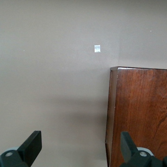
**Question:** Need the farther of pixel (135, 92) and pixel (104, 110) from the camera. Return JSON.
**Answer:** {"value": "pixel (104, 110)"}

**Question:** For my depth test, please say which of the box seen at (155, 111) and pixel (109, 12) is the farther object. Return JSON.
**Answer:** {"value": "pixel (109, 12)"}

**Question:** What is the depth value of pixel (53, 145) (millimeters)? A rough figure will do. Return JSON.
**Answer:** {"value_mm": 617}

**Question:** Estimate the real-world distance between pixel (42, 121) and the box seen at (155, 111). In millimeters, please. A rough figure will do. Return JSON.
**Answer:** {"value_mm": 466}

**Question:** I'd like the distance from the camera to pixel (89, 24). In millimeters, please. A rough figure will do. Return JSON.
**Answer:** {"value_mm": 552}

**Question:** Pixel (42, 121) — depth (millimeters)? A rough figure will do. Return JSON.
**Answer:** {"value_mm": 610}

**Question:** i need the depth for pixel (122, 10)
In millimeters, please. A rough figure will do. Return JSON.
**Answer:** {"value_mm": 536}

